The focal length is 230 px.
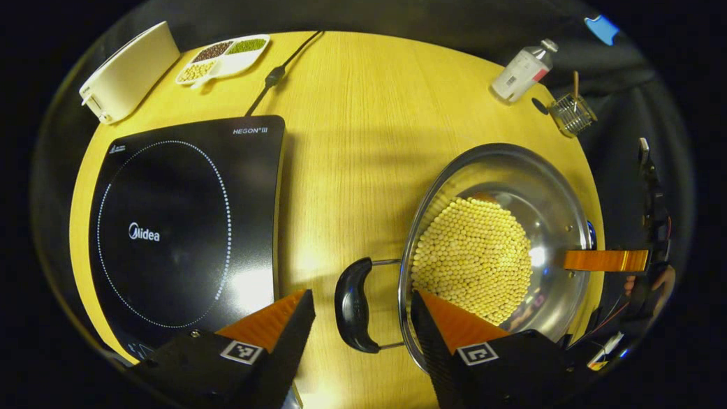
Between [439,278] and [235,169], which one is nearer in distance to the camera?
[235,169]

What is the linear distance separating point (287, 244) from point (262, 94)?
198 mm

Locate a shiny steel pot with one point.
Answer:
(503, 240)

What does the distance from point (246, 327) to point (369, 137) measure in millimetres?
235

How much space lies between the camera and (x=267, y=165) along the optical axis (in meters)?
0.17

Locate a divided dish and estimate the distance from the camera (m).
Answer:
[224, 58], 0.233 m

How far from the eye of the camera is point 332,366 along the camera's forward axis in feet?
0.56

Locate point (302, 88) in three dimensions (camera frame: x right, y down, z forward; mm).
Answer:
(-82, -174, 251)

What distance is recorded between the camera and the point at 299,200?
0.21 m

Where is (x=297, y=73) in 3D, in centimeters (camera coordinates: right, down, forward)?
(-9.6, -21.4, 25.8)

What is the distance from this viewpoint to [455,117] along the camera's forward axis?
279 millimetres

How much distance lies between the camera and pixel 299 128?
23.5cm

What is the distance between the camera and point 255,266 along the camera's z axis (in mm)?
149

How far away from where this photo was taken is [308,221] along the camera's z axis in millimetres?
210

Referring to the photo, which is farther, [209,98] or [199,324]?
[209,98]

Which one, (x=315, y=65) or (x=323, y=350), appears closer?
(x=323, y=350)

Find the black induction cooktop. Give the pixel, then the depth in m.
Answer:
(185, 226), 0.144 m

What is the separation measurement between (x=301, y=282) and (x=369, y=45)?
0.42 metres

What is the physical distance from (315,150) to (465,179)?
0.16 meters

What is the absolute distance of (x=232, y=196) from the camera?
15.7 centimetres
